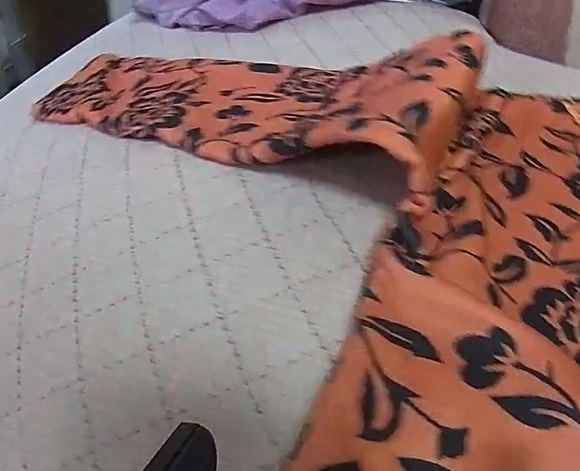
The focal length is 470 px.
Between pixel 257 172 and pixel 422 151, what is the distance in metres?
0.10

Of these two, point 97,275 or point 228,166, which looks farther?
point 228,166

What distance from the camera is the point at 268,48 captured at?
443 mm

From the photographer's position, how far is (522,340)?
0.16m

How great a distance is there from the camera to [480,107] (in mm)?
315

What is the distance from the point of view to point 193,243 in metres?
0.24

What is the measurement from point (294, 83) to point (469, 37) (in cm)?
14.3

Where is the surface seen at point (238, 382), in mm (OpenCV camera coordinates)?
(-21, 55, 177)

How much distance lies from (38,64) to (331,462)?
3.191 ft

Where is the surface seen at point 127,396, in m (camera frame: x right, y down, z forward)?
(-0.068, 0.061, 0.176)

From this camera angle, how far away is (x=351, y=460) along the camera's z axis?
0.458ft

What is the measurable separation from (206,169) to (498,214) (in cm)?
17.3

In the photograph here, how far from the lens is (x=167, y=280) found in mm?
222

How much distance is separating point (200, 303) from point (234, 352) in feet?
0.10

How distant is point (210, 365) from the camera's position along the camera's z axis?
0.602 feet

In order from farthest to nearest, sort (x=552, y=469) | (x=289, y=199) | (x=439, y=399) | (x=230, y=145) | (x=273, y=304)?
(x=230, y=145) → (x=289, y=199) → (x=273, y=304) → (x=439, y=399) → (x=552, y=469)

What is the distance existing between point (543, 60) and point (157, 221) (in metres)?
0.47

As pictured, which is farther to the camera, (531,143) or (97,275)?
(531,143)

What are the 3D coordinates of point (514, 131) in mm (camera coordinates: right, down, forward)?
(151, -76, 299)

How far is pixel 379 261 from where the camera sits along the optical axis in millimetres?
209

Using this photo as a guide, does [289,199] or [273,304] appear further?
[289,199]

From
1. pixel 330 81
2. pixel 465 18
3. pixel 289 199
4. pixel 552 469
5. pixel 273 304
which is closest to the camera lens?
pixel 552 469

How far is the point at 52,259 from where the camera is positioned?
243mm
